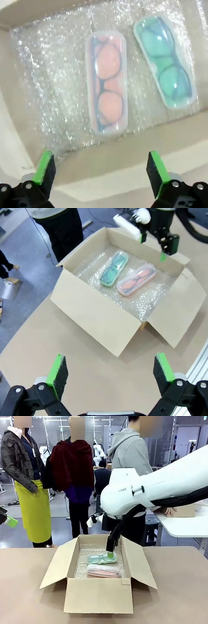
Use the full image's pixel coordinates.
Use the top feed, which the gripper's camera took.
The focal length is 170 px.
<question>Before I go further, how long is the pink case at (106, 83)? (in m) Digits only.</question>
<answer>0.179</answer>
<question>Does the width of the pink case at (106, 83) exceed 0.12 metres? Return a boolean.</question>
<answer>false</answer>
